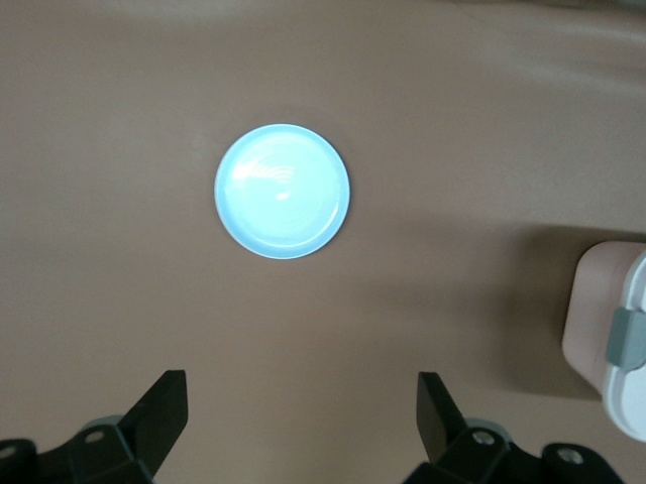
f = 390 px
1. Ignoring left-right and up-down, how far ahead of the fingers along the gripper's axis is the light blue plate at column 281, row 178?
About 395 mm
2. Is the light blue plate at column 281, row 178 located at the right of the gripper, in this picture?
No
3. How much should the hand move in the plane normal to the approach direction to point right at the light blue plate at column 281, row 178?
53 mm to the left; 122 mm up
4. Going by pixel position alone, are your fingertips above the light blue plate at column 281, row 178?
No
